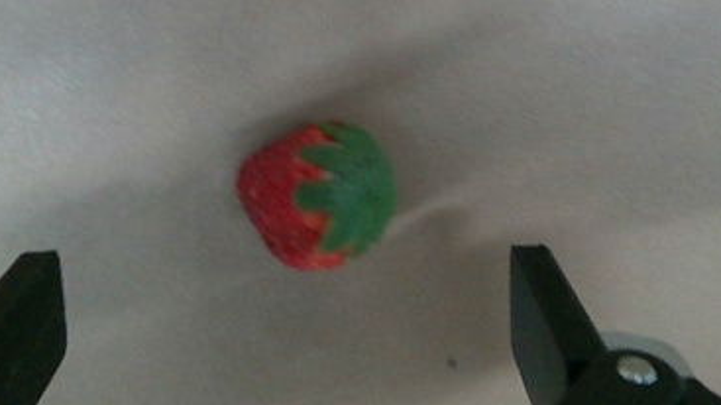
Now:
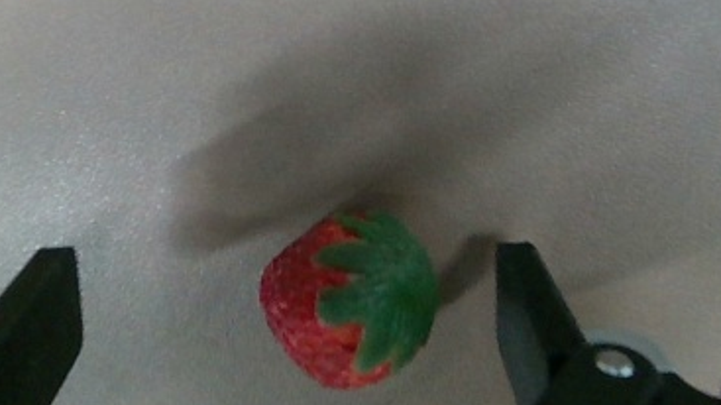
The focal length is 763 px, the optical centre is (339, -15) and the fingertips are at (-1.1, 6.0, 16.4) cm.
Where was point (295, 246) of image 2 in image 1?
[278, 143]
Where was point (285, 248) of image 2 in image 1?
[267, 144]
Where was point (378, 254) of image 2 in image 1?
[352, 159]
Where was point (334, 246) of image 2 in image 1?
[314, 147]
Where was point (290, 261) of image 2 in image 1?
[270, 155]
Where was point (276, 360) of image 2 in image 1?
[244, 239]
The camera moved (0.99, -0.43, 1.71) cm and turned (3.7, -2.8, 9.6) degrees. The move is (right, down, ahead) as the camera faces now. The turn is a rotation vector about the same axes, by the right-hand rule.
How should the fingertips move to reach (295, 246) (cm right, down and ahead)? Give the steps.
Match in image 1: (278, 143)
Lens distortion: small
With the camera's turn undone = (278, 143) rotated by (-3.7, 2.8, -9.6) degrees = (346, 200)
Disparity in x = 346 - 295 = 51 px
Pixels from centre = 346 - 339 = 7 px
Depth = (focal length * move right - pixels from centre * move ahead) / disparity = (763 * 0.99 - 7 * 1.71) / 51 = (755.37 - 11.97) / 51 = 743.4 / 51 = 14.6 cm
Right of the camera = (x - centre x) * depth / focal length = (295 - 339) * 14.6 / 763 = -0.8 cm
Down from the camera = (y - centre y) * depth / focal length = (246 - (-15)) * 14.6 / 763 = 5.0 cm
Offset = (right, down, depth) - fingertips = (-0.8, 5.0, 14.6) - (-1.1, 6.0, 16.4) = (0.3, -1.0, -1.8) cm
Between the fingers? maybe
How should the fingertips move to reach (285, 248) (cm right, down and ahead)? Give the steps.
Match in image 1: (267, 144)
Lens distortion: small
With the camera's turn undone = (267, 144) rotated by (-3.7, 2.8, -9.6) degrees = (335, 202)
Disparity in x = 335 - 285 = 50 px
Pixels from centre = 335 - 339 = -4 px
Depth = (focal length * move right - pixels from centre * move ahead) / disparity = (763 * 0.99 - (-4) * 1.71) / 50 = (755.37 - (-6.84)) / 50 = 762.21 / 50 = 15.2 cm
Right of the camera = (x - centre x) * depth / focal length = (285 - 339) * 15.2 / 763 = -1.1 cm
Down from the camera = (y - centre y) * depth / focal length = (248 - (-15)) * 15.2 / 763 = 5.2 cm
Offset = (right, down, depth) - fingertips = (-1.1, 5.2, 15.2) - (-1.1, 6.0, 16.4) = (0.0, -0.8, -1.2) cm
Between the fingers? yes
